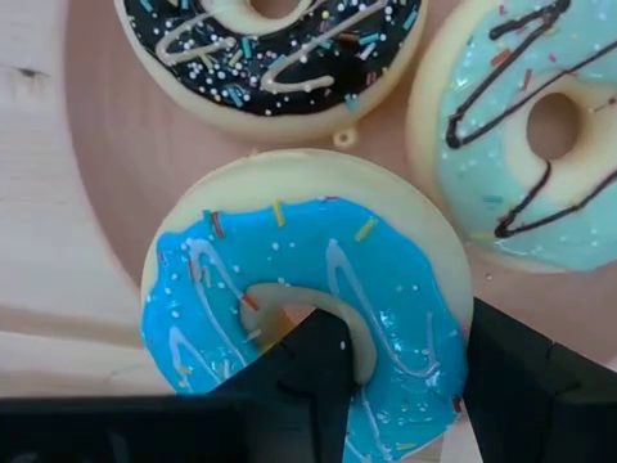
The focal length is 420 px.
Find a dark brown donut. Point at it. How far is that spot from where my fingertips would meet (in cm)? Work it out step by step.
Where the fingertips would meet: pixel (400, 308), depth ≈ 10.9 cm
Dark brown donut: pixel (271, 45), depth ≈ 10.5 cm
Forward = object depth - fingertip depth = 10.5 - 10.9 = -0.4 cm
Right of the fingertips ≈ -3.3 cm
Down from the fingertips ≈ -6.6 cm
Distance = sqrt(forward^2 + right^2 + down^2) = sqrt((-0.4)^2 + (-3.3)^2 + (-6.6)^2) = 7.4 cm
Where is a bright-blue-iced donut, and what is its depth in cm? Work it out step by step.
Pixel: (297, 275)
Edges: (159, 227), (465, 361)
Apparent size = sqrt((465 - 159)^2 + (361 - 227)^2) = 334 px
Physical size ≈ 7.0 cm
Depth = focal length * physical size / apparent size = 420 * 7.0 / 334 = 8.8 cm
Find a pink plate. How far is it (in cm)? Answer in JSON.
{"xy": [104, 143], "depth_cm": 12.5}
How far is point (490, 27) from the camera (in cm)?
10.0
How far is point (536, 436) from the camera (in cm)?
6.4
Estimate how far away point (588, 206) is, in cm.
10.8
